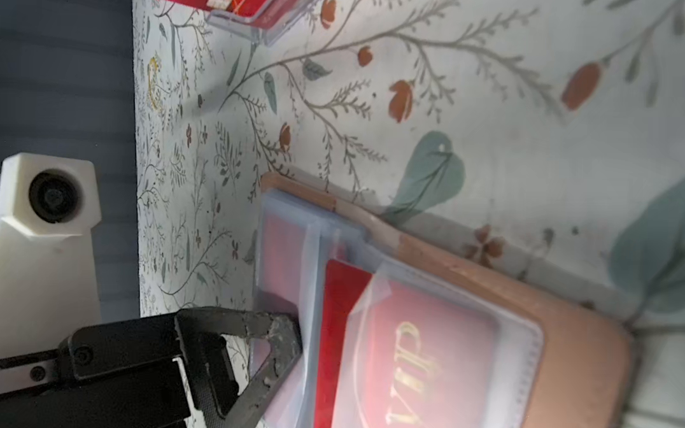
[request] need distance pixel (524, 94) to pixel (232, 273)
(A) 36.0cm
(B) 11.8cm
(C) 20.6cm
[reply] (C)
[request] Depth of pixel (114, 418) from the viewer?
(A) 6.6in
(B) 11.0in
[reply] (A)
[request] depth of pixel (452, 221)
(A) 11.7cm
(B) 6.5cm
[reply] (A)
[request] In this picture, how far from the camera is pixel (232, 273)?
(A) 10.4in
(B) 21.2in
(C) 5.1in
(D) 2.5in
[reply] (A)
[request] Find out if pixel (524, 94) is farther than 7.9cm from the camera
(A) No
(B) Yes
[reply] (B)
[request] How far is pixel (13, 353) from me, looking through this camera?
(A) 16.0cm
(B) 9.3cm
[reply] (A)
